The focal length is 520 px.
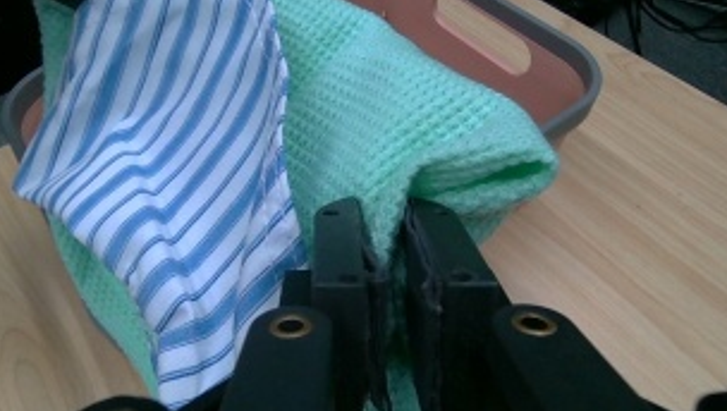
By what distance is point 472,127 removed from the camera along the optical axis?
92 mm

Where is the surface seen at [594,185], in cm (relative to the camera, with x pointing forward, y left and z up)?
(34.2, -14.8, 1.3)

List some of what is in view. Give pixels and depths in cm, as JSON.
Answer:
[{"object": "striped cloth", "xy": [173, 144], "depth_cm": 12.0}]

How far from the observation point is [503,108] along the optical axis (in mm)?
94

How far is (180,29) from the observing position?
12.0 centimetres

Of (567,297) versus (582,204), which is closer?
(567,297)

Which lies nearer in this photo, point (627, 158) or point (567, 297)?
point (567, 297)

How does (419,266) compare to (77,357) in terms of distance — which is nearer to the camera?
(419,266)

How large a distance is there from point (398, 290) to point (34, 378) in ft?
0.85

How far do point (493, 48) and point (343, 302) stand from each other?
346 mm

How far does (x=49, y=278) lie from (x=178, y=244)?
24.5cm

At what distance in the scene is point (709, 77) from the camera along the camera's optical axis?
1424 millimetres

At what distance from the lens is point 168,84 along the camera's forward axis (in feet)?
0.40

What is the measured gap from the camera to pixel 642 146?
363 millimetres

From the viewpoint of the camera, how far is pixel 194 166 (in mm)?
114

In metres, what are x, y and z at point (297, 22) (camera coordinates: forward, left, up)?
(0.119, 0.015, 0.042)

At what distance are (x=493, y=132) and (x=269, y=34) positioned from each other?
0.05m

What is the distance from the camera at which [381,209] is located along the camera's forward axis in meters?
0.09
